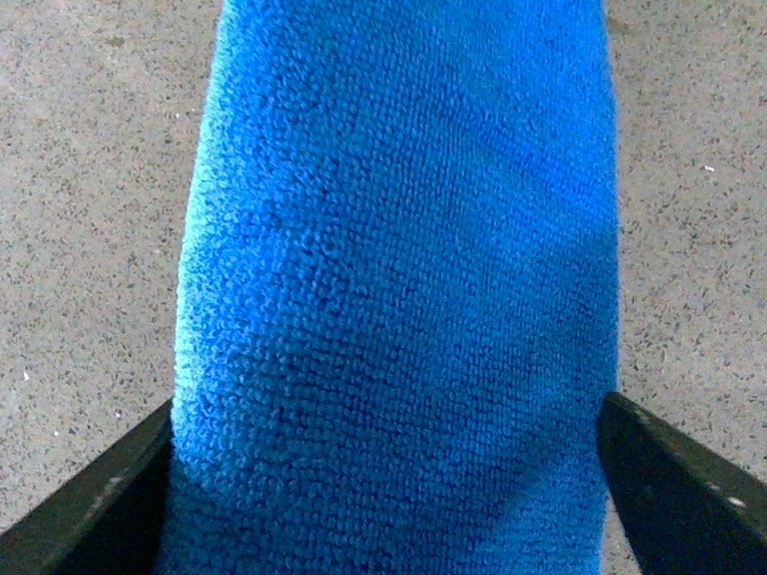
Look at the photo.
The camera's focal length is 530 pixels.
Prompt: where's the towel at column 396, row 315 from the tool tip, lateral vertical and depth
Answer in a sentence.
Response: To touch the towel at column 396, row 315, the robot must shift its gripper 0.0 cm right, 2.5 cm up and 0.4 cm back.

